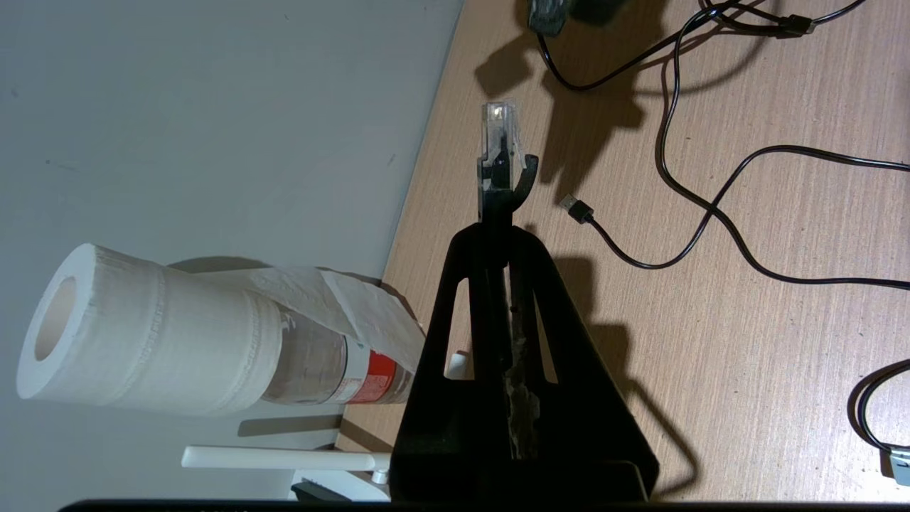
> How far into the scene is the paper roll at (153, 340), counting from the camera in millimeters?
227 mm
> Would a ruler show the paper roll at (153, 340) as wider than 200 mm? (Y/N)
N
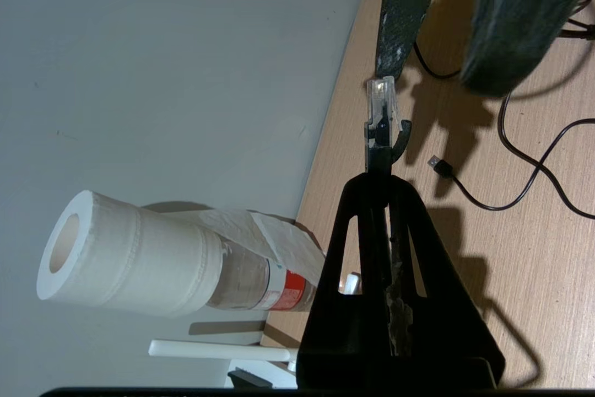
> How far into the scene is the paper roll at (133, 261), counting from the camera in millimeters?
247 mm
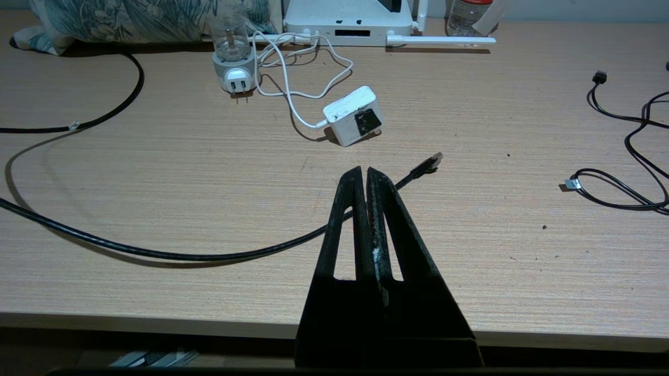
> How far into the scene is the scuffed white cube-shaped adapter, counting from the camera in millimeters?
382 mm
